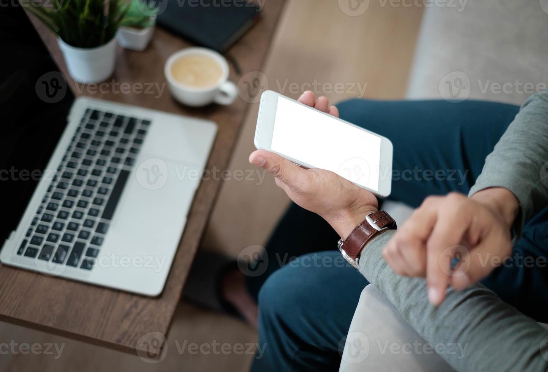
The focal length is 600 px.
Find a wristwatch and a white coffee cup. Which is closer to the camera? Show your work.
Wristwatch: pixel (364, 235), depth ≈ 69.7 cm
White coffee cup: pixel (201, 93), depth ≈ 83.2 cm
Compare the depths: 69.7 < 83.2
Answer: wristwatch
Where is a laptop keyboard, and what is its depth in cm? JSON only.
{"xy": [85, 190], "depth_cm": 77.5}
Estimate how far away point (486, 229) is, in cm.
59.0
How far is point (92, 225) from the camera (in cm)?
75.5
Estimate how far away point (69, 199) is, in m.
0.766
